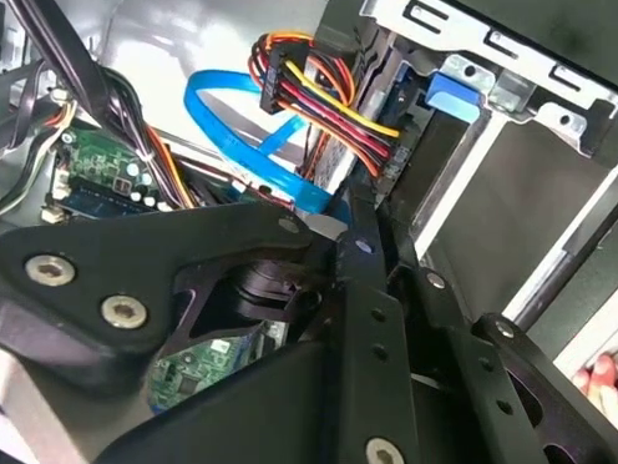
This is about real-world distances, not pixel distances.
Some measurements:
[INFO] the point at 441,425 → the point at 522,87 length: 116 millimetres
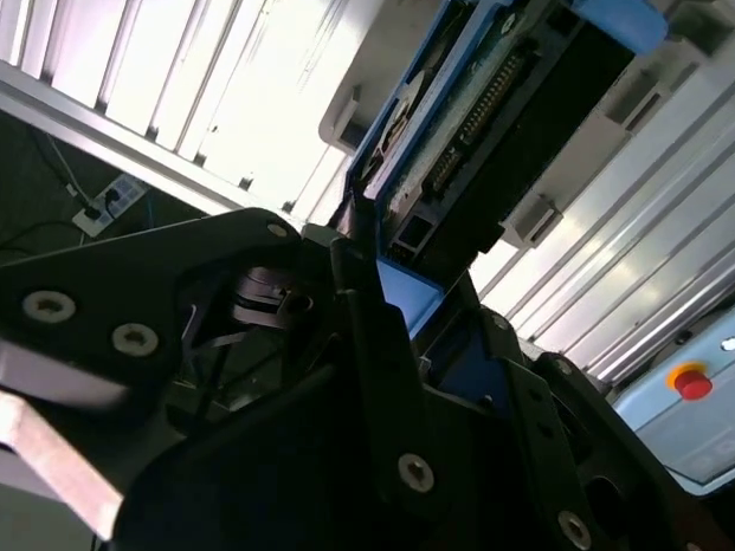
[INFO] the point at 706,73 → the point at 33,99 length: 507 millimetres
